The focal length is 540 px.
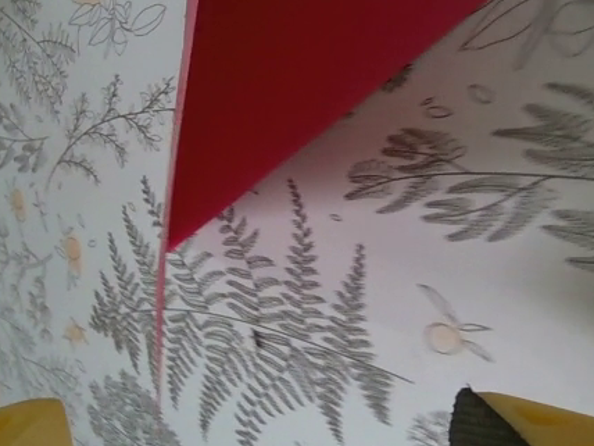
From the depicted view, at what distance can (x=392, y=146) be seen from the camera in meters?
0.134

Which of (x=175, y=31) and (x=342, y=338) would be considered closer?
(x=342, y=338)

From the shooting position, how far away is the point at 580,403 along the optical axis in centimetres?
11.7

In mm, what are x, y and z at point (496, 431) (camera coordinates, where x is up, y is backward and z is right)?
(-30, -81, 29)

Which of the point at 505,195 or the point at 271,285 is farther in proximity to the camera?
the point at 271,285

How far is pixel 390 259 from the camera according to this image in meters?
0.140

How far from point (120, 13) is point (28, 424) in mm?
160

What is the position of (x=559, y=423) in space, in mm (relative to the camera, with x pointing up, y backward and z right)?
(-28, -79, 37)

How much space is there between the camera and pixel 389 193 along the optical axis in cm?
13.7

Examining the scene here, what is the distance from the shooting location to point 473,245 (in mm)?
126

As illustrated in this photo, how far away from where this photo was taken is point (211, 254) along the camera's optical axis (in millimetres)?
184

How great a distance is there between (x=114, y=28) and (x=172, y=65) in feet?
0.124

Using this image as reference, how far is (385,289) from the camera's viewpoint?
0.143 metres

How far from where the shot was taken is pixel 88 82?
215mm

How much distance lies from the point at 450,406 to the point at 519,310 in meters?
0.032

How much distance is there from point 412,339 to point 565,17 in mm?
80

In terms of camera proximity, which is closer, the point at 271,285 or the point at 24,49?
the point at 271,285
